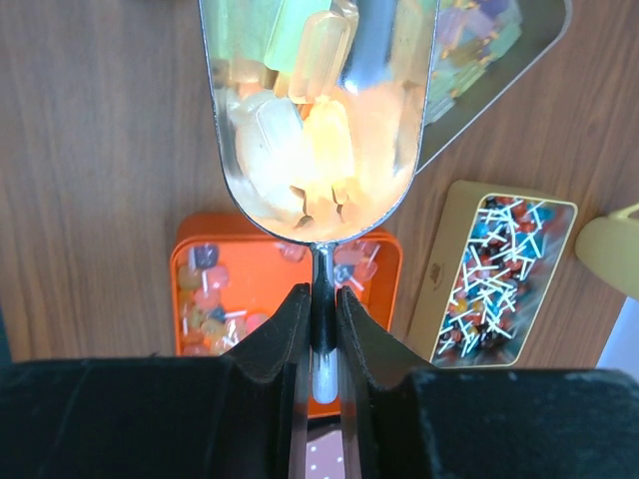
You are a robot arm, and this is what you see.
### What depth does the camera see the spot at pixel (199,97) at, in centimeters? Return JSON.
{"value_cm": 29.6}

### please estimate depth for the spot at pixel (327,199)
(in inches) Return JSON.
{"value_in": 4.6}

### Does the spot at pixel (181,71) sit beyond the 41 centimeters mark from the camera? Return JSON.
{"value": false}

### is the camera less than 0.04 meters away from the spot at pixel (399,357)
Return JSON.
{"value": false}

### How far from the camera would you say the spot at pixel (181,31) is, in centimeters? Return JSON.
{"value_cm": 27.7}

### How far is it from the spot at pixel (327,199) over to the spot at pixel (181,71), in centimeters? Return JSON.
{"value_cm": 23.1}

